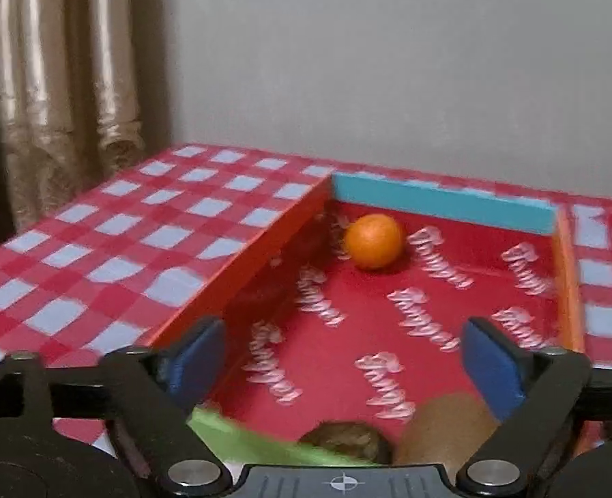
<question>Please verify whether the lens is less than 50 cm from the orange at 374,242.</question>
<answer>yes</answer>
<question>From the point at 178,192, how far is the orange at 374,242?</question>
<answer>23.0 cm</answer>
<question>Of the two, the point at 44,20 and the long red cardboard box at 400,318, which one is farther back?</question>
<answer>the point at 44,20</answer>
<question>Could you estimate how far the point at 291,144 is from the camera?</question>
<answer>62.7 cm</answer>
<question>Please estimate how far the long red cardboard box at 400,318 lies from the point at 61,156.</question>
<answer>49.4 cm</answer>
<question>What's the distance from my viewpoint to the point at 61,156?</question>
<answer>59.2 cm</answer>
